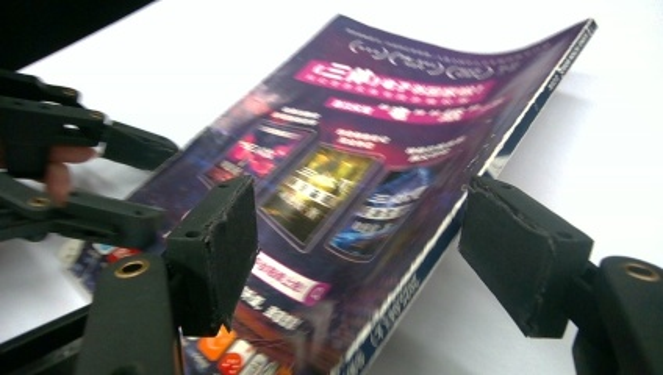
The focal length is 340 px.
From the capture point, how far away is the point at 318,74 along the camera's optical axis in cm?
24.6

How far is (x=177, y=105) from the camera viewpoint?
26.8 cm

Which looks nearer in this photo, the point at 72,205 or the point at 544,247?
the point at 544,247

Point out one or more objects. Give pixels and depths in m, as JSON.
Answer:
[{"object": "magazine", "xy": [368, 157], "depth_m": 0.189}]

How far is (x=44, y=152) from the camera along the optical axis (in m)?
0.185

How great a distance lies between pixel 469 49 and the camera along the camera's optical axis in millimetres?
257

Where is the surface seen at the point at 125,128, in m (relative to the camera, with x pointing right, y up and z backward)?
(-0.120, 0.034, -0.197)

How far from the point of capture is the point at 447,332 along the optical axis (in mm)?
132

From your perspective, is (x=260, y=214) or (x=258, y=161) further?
(x=258, y=161)

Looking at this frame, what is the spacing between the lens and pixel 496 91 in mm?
204

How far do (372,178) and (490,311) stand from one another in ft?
0.265

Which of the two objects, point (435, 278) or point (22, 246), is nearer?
point (435, 278)

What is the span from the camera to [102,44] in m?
0.374

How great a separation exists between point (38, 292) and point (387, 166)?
191mm

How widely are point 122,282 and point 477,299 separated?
12.7 centimetres

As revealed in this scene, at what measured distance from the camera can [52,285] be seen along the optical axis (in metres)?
0.174

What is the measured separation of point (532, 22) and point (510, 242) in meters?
0.266

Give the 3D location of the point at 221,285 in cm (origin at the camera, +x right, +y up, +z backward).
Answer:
(-2.4, -2.1, -7.4)
